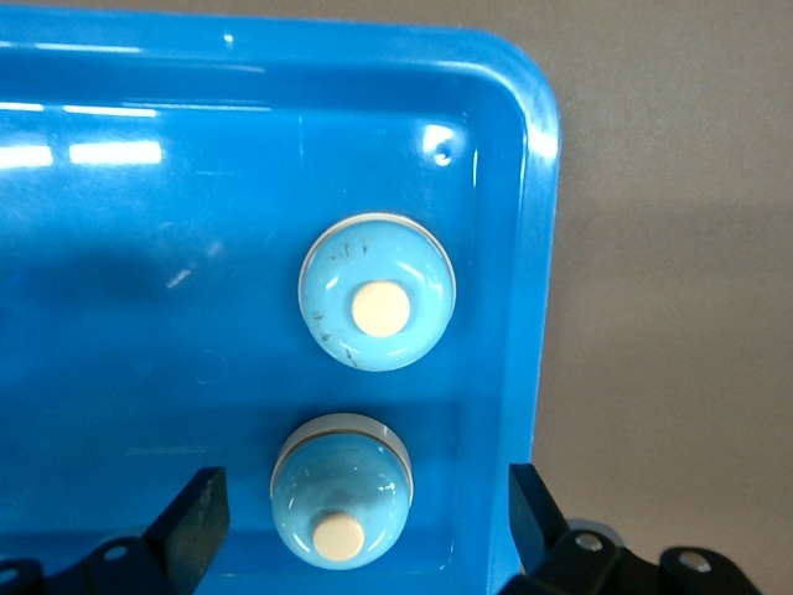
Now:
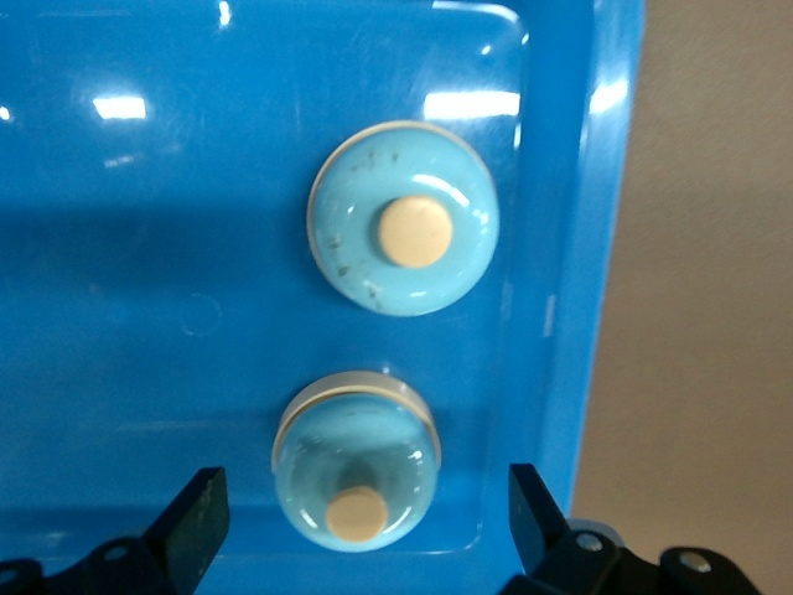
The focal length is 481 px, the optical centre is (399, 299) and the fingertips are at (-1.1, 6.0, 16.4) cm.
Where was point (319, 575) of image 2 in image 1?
[309, 591]
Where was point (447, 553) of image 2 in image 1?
[424, 573]
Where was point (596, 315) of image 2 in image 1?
[537, 359]
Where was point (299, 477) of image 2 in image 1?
[292, 505]
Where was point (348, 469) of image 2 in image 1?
[333, 498]
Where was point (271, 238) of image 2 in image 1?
[271, 304]
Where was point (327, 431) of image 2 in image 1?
[316, 466]
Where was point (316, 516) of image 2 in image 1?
[306, 538]
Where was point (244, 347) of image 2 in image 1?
[248, 394]
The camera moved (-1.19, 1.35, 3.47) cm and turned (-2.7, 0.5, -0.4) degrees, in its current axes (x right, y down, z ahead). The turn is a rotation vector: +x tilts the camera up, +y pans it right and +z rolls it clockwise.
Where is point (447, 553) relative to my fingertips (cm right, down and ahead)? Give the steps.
Same point in image 1: (424, 573)
Lens distortion: small
Without the rotation = (424, 573) rotated by (2.7, -0.5, 0.4) degrees = (417, 544)
Disparity in x = 417 - 447 = -30 px
Pixels from centre = 417 - 399 = 18 px
Depth = (focal length * move right - pixels from centre * move ahead) / disparity = (481 * (-1.19) - 18 * 3.47) / (-30) = (-572.39 - 62.46) / (-30) = -634.85 / (-30) = 21.2 cm
Right of the camera = (x - centre x) * depth / focal length = (447 - 399) * 21.2 / 481 = 2.1 cm
Down from the camera = (y - centre y) * depth / focal length = (553 - 299) * 21.2 / 481 = 11.2 cm
Offset = (right, down, depth) - fingertips = (2.1, 11.2, 21.2) - (-1.1, 6.0, 16.4) = (3.2, 5.2, 4.8) cm
Would the fingertips close on that exact spot? no
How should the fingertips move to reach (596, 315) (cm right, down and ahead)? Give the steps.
Same point in image 1: (537, 359)
Lens distortion: small
Without the rotation = (537, 359) rotated by (2.7, -0.5, 0.4) degrees = (531, 337)
Disparity in x = 531 - 596 = -65 px
Pixels from centre = 531 - 399 = 132 px
Depth = (focal length * move right - pixels from centre * move ahead) / disparity = (481 * (-1.19) - 132 * 3.47) / (-65) = (-572.39 - 458.04) / (-65) = -1030.43 / (-65) = 15.9 cm
Right of the camera = (x - centre x) * depth / focal length = (596 - 399) * 15.9 / 481 = 6.5 cm
Down from the camera = (y - centre y) * depth / focal length = (315 - 299) * 15.9 / 481 = 0.5 cm
Offset = (right, down, depth) - fingertips = (6.5, 0.5, 15.9) - (-1.1, 6.0, 16.4) = (7.6, -5.5, -0.5) cm
Would the fingertips close on that exact spot? no
